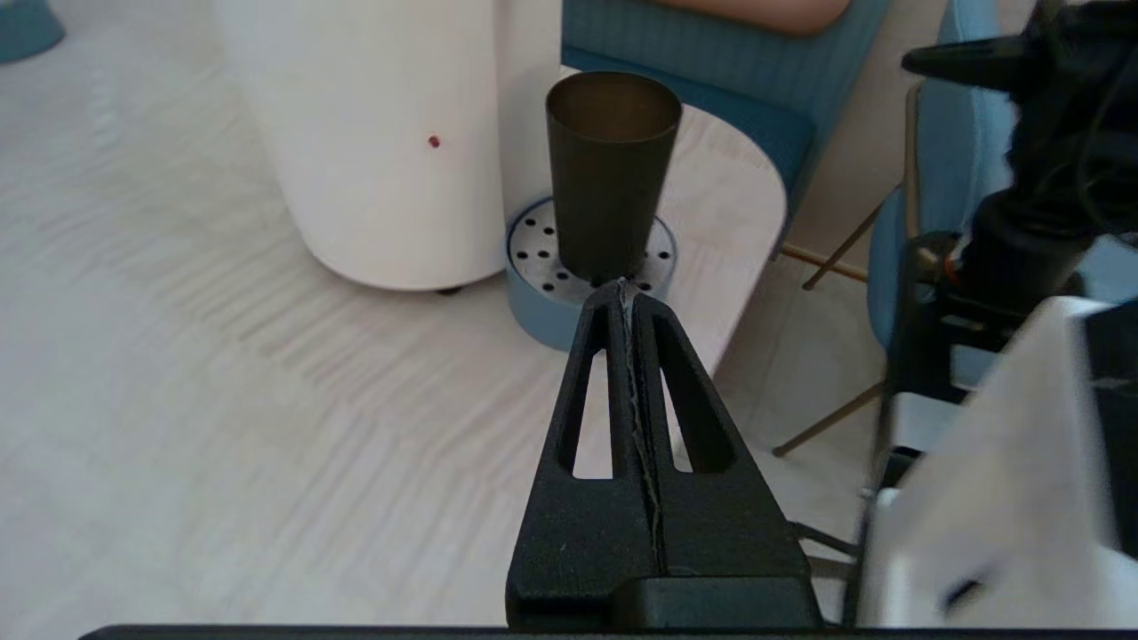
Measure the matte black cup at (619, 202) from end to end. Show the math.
Physical size: about 12.4 cm
Endpoints: (611, 72), (624, 275)
Size in the image = sqrt((624 - 611)^2 + (275 - 72)^2) = 203 px
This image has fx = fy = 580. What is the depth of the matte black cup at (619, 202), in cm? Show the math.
Distance from the camera = focal length * physical size / size in the image = 580 * 12.4 / 203 = 35.4 cm
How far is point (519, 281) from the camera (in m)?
0.386
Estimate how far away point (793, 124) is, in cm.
118.9
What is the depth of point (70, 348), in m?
0.389
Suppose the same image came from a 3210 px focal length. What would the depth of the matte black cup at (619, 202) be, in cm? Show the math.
Distance from the camera = focal length * physical size / size in the image = 3210 * 12.4 / 203 = 196.1 cm
